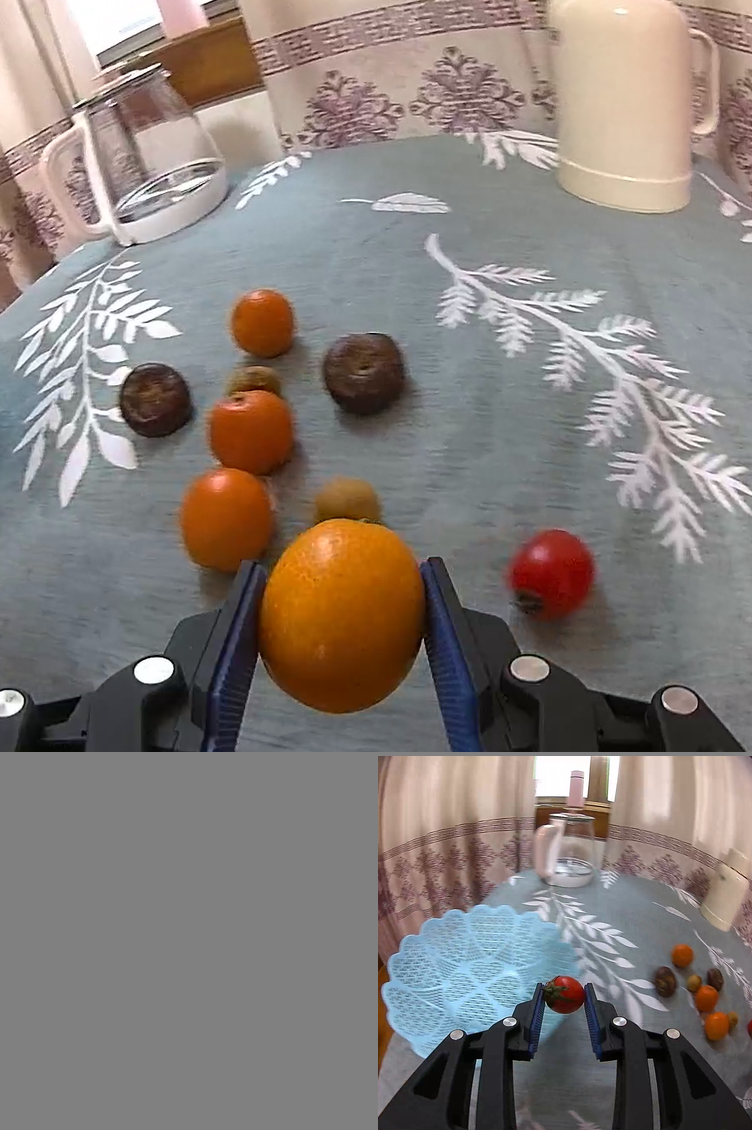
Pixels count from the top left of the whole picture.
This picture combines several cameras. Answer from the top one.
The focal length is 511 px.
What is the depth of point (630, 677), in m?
0.13
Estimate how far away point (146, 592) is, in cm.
19.8
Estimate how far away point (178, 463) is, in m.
0.25
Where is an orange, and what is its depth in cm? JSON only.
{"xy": [340, 615], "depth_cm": 9.4}
